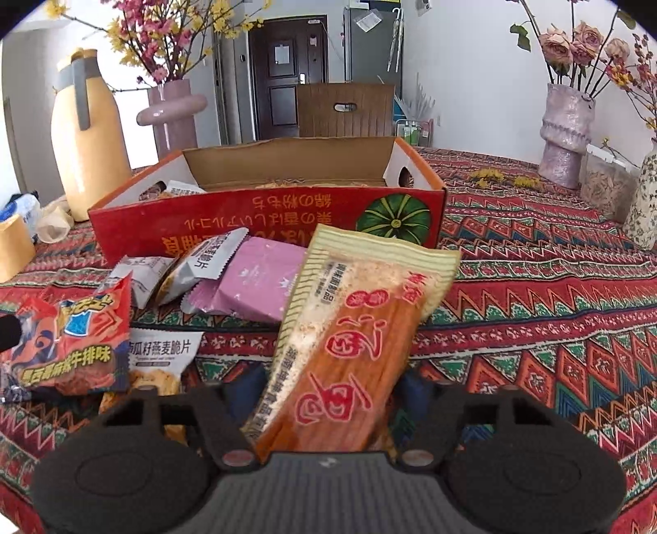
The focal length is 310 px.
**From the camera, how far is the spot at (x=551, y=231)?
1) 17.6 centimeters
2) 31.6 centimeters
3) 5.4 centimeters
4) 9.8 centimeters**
2

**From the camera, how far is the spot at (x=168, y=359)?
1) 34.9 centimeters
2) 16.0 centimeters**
2

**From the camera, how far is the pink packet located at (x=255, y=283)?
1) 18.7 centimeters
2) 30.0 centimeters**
1

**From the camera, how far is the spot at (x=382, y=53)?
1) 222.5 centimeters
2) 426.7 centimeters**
1

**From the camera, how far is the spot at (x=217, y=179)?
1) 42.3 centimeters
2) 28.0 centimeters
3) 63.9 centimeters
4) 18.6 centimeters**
1

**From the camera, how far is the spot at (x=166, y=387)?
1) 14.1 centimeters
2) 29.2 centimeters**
1

